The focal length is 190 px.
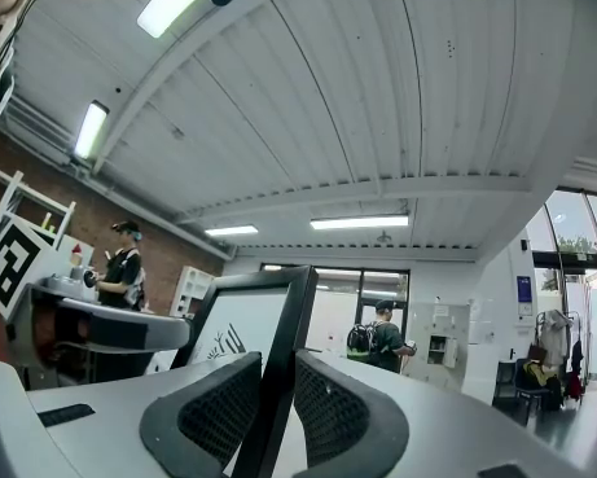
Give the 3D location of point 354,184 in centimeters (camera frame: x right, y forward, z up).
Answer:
(68.3, 237.3, 66.7)

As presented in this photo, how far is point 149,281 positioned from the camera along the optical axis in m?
3.604

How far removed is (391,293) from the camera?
12.276ft

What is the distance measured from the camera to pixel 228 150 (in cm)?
225.2

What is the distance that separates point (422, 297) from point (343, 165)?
285.8cm

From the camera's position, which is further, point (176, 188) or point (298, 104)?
point (176, 188)

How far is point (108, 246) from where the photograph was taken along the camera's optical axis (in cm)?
287.6

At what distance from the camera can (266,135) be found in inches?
78.00

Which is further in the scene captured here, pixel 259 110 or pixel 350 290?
pixel 350 290

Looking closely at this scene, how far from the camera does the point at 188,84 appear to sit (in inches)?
56.90

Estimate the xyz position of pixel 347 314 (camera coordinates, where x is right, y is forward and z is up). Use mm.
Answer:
(1059, 3925, -1559)

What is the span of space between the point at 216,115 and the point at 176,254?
374.5 centimetres

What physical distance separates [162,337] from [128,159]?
3.829m

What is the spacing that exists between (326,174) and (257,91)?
1218mm

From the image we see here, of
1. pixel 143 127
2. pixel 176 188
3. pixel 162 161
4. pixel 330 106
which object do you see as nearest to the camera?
pixel 330 106

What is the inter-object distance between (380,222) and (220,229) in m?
2.767

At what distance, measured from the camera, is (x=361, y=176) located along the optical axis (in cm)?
229.6

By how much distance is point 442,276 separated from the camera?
10.770 feet

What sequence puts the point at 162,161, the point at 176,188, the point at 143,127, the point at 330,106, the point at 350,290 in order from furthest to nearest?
1. the point at 350,290
2. the point at 176,188
3. the point at 162,161
4. the point at 143,127
5. the point at 330,106

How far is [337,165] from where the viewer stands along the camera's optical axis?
220.8 cm

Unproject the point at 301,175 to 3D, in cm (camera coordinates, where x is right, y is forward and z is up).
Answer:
(4.1, 248.0, 81.1)

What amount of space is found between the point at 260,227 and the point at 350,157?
101.45 inches

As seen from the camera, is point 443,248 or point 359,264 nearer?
point 443,248
